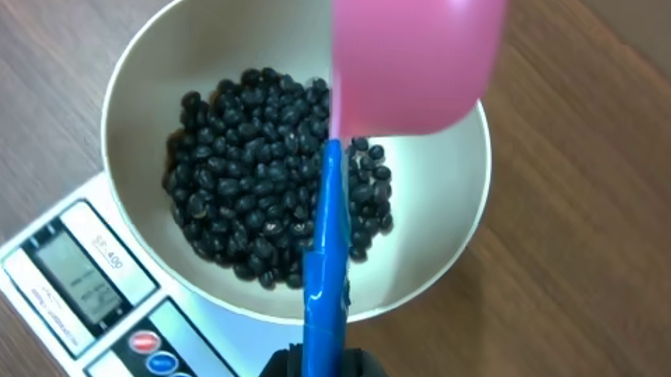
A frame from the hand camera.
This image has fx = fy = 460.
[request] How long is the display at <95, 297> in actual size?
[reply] 2.0 inches.
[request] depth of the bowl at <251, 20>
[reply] 9.2 inches.
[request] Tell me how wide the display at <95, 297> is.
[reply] 0.7 inches.
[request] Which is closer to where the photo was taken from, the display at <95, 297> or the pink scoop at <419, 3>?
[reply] The pink scoop.
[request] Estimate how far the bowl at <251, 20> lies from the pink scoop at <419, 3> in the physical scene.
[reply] 6.0 inches.
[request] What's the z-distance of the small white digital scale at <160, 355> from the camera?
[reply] 9.1 inches.
